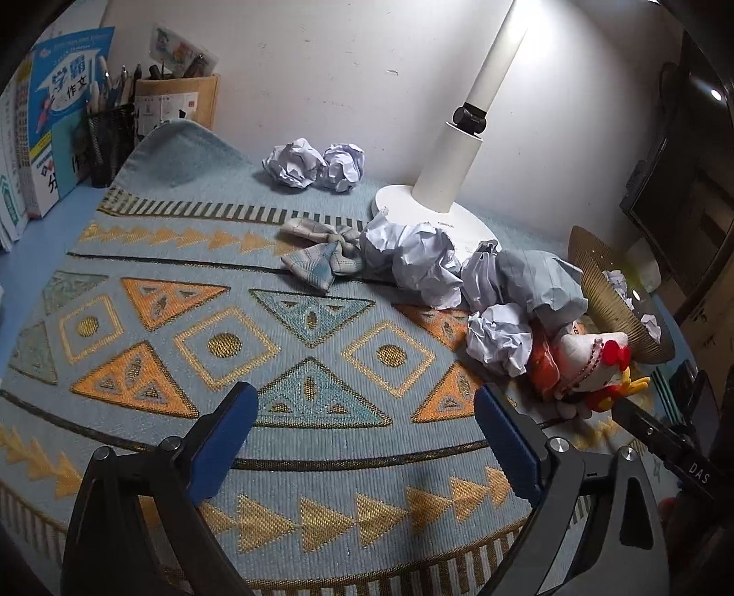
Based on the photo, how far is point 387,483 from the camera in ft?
0.389

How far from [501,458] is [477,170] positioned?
0.375 m

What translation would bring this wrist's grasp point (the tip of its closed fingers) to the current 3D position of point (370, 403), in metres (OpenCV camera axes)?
(0.004, 0.018, 0.017)

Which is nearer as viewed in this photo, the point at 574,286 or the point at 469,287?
the point at 574,286

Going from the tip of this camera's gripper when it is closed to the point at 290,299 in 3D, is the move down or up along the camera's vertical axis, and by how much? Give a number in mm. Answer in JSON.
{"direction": "up", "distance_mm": 39}

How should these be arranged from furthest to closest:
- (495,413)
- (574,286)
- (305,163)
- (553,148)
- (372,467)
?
(553,148) → (305,163) → (574,286) → (372,467) → (495,413)

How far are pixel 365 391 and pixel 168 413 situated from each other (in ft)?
0.351

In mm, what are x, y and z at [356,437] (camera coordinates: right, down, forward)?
(-3, 66, 132)

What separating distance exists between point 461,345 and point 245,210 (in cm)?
21.6

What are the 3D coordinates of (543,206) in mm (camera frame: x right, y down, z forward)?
(309, -170, 390)

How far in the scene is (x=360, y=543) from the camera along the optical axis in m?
0.095

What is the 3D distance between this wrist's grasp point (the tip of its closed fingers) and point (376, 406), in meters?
0.027

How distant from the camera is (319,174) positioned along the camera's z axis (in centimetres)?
27.8

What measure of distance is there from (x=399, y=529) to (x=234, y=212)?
0.859 ft

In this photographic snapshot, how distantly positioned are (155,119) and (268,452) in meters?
0.291

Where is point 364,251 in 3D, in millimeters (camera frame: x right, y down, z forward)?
(1, -40, 204)

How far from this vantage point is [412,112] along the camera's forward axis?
27.9 cm

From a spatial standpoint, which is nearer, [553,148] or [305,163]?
[305,163]

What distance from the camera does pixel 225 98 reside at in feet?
0.754

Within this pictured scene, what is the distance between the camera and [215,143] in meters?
0.230

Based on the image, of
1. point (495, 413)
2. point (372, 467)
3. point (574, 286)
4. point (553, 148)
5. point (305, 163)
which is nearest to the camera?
point (495, 413)

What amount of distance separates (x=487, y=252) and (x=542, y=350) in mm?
87

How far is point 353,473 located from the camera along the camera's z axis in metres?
0.118

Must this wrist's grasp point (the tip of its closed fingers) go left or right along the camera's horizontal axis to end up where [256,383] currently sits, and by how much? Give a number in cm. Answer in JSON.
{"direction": "left", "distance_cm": 5.5}

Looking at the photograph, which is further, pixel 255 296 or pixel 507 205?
pixel 507 205

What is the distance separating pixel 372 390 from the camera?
0.153 meters

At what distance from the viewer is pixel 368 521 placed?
0.103 m
